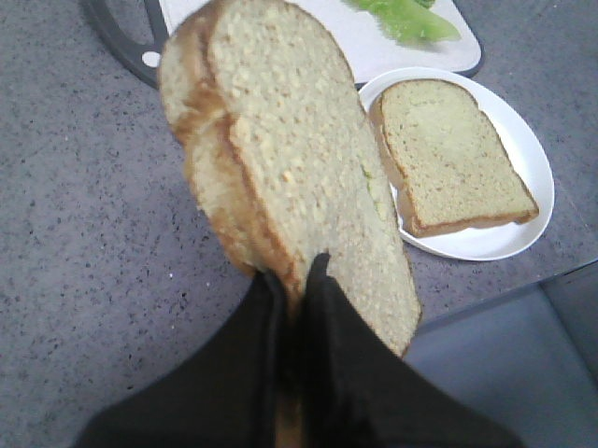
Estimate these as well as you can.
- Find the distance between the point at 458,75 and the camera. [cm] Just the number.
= 41.5
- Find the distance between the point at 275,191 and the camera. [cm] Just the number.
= 11.6
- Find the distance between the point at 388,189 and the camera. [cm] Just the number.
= 18.9
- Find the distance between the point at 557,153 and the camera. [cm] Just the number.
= 43.1
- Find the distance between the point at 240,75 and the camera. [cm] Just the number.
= 11.7
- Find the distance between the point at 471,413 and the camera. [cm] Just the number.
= 6.3
